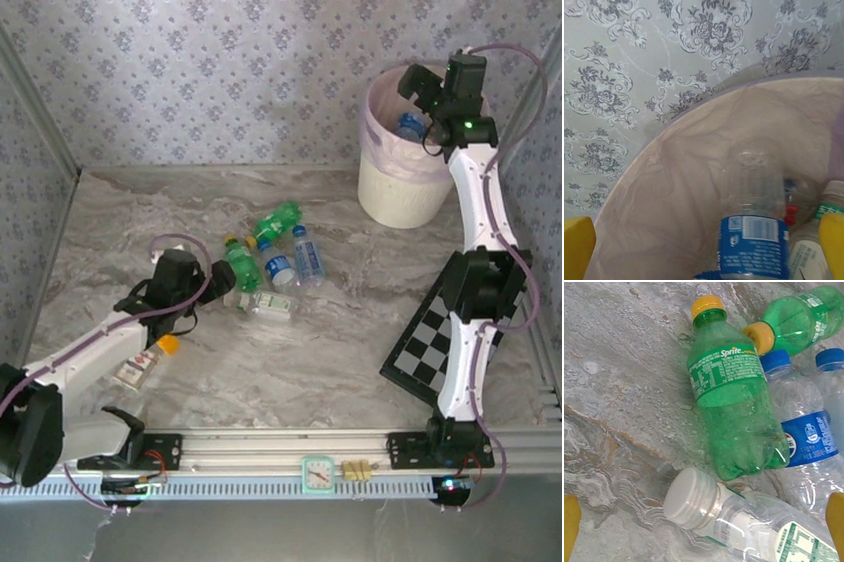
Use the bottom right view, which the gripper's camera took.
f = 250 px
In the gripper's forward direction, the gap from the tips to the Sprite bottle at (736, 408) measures 10 centimeters.
